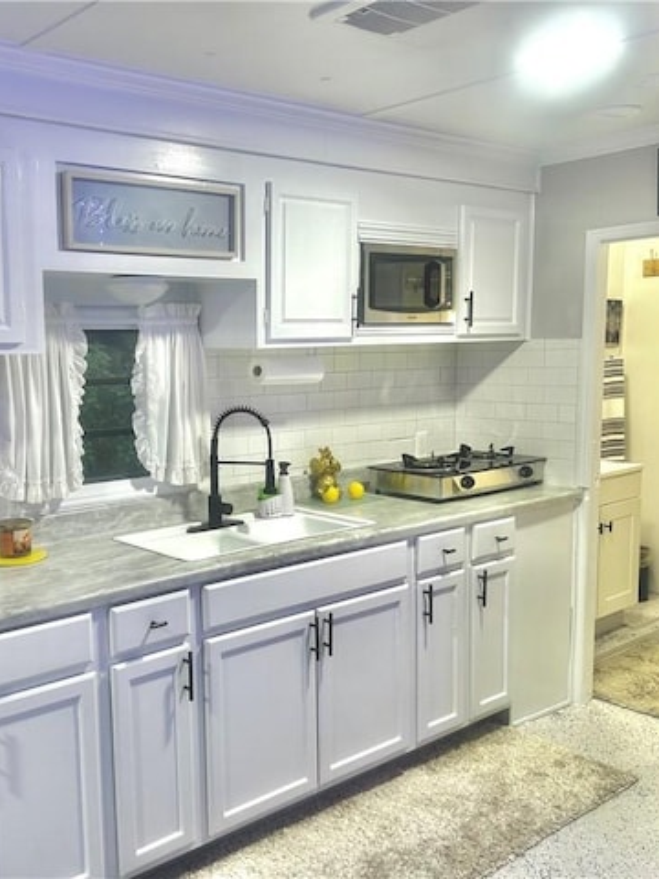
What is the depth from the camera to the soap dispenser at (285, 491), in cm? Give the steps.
Edges: (283, 461), (288, 515)
True size parallel to the image plane: about 21.1 cm
Size in the image = sqrt((288 - 283)^2 + (515 - 461)^2) = 54 px
Focal length: about 870 px
Distance from the camera = focal length * true size / size in the image = 870 * 21.1 / 54 = 339.9 cm
